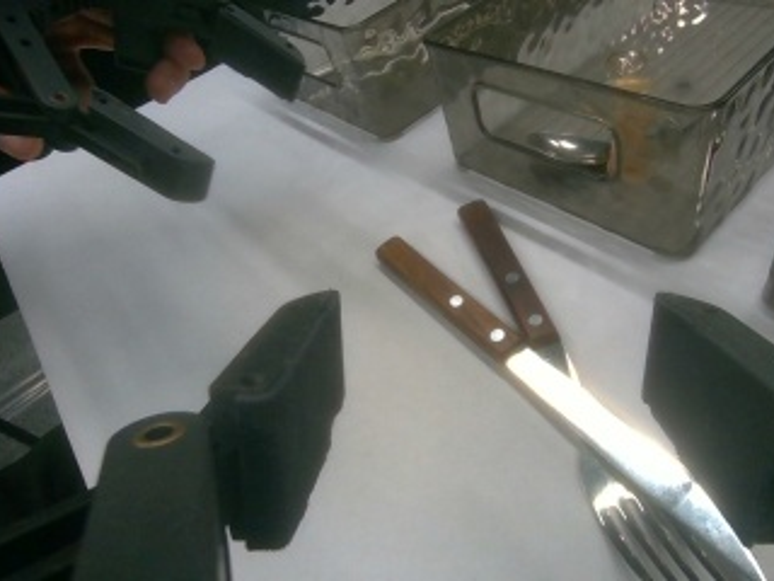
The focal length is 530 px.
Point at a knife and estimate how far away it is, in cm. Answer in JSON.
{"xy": [637, 461], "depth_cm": 17.5}
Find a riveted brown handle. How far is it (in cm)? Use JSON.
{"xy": [426, 282], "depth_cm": 24.5}
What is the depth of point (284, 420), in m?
0.067
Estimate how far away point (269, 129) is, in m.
0.399
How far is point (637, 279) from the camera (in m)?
0.234
